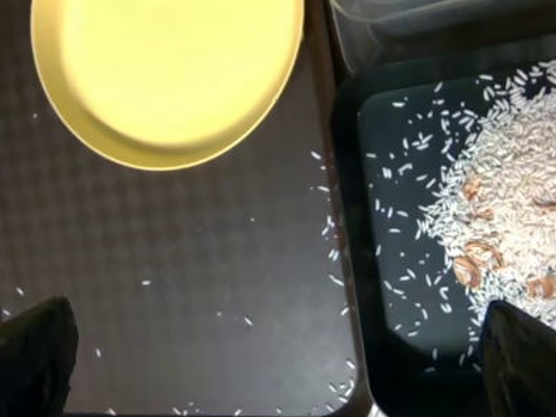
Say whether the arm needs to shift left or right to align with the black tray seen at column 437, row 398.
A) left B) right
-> B
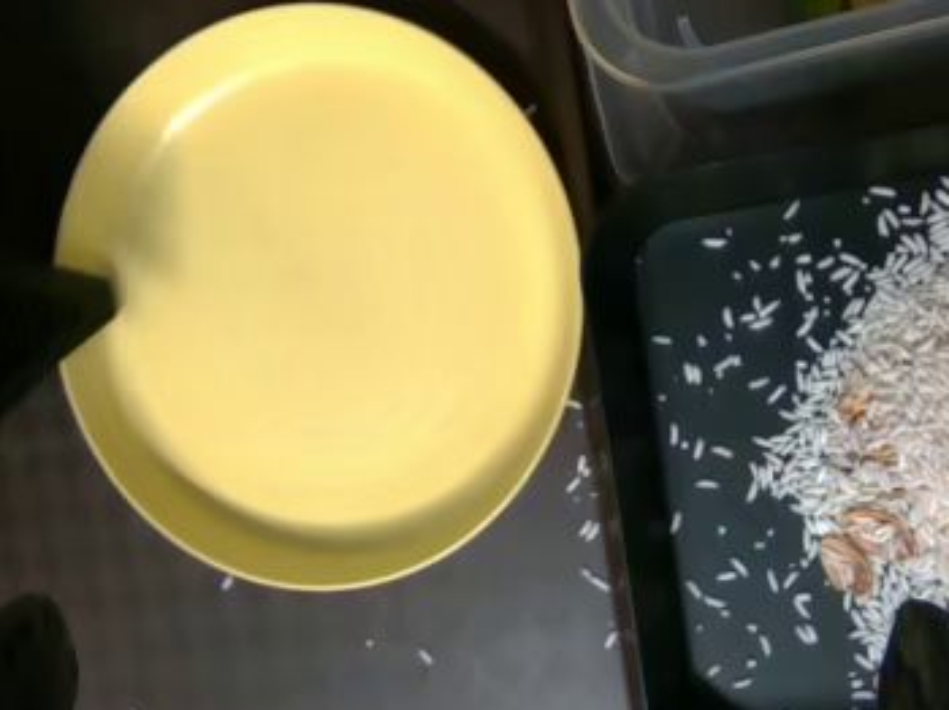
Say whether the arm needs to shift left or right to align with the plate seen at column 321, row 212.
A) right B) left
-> B
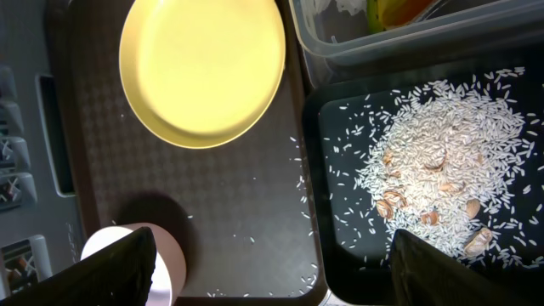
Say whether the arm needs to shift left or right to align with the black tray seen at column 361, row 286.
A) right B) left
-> A
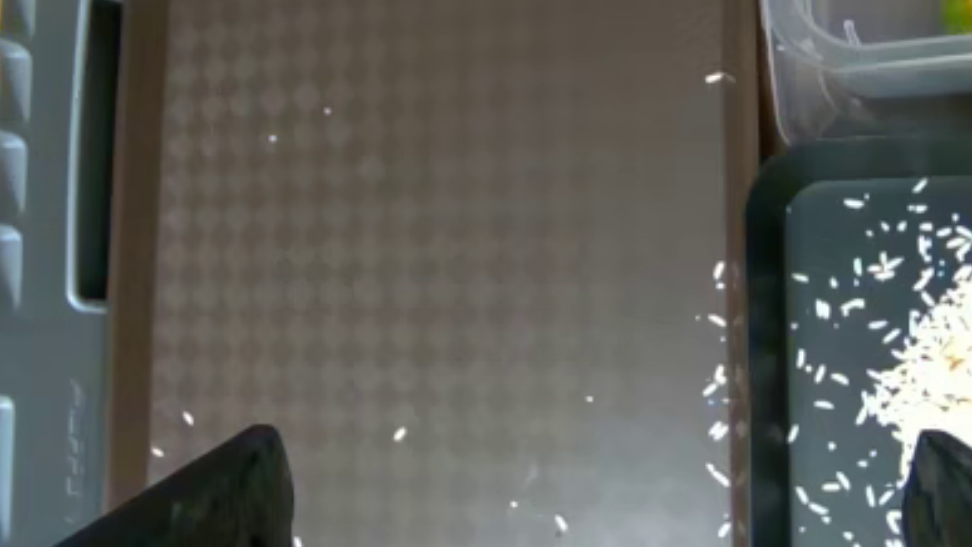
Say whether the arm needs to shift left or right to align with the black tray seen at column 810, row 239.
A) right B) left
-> A
